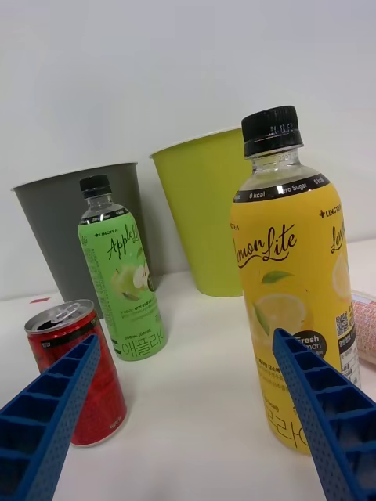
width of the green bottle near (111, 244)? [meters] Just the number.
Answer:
0.060
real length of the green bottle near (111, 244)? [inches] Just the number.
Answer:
8.0
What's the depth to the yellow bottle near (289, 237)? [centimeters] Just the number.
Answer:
15.5
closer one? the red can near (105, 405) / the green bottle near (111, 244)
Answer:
red can
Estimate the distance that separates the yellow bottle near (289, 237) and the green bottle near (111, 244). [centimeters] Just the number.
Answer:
20.4
